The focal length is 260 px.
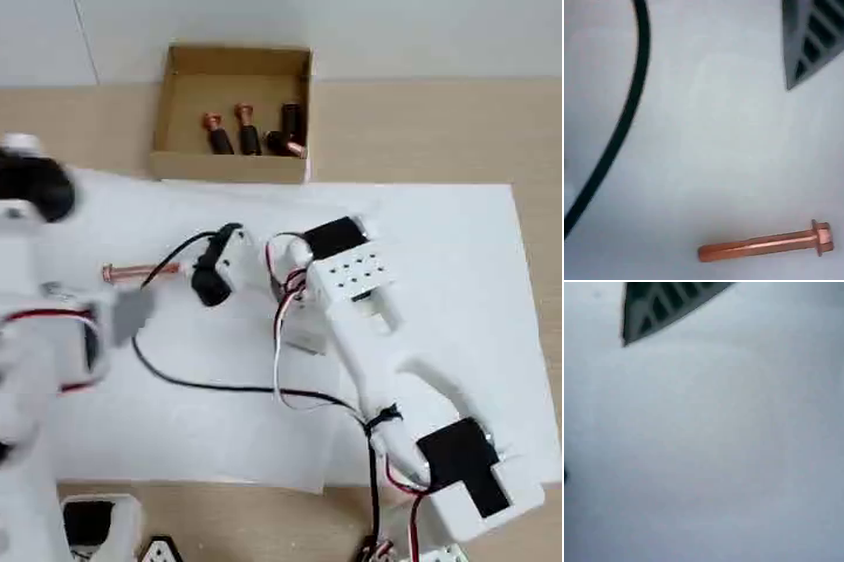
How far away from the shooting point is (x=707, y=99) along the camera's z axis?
0.307m

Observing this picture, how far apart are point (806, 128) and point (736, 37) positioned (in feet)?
0.439

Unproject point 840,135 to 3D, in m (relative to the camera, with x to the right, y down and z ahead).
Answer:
(0.157, -0.006, 0.318)

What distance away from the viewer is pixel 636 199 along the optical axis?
0.937ft

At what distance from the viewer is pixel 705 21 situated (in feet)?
1.032

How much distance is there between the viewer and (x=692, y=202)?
0.293 meters

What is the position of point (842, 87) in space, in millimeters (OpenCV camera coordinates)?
(162, -61, 324)

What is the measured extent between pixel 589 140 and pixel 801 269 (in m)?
0.270

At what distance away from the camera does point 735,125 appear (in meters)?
0.307

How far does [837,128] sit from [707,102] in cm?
15.3

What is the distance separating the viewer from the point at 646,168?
0.954 feet

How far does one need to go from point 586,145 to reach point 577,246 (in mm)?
106

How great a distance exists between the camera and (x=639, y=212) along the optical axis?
0.285 meters

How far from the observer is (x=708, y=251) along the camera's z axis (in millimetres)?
281

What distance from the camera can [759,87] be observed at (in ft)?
1.031

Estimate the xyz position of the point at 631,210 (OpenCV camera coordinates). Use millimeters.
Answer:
(-78, 76, 284)

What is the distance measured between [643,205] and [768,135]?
0.160m

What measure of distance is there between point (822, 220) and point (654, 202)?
7.39 inches
